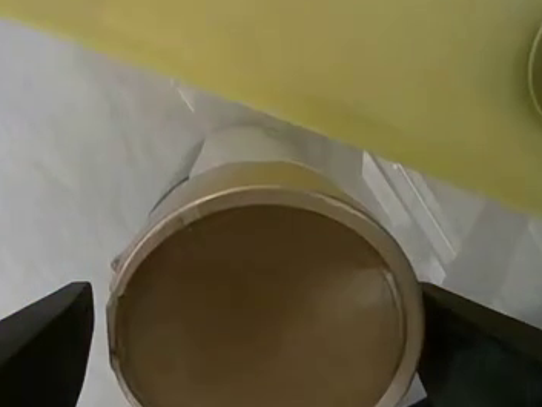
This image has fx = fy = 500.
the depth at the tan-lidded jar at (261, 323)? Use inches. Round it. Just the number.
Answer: 4
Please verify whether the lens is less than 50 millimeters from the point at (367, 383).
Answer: No.
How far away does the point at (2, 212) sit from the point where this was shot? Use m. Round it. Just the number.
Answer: 0.19
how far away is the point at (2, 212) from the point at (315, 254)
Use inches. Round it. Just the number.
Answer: 6
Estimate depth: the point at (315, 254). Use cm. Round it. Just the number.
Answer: 9
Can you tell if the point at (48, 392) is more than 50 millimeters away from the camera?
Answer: Yes.
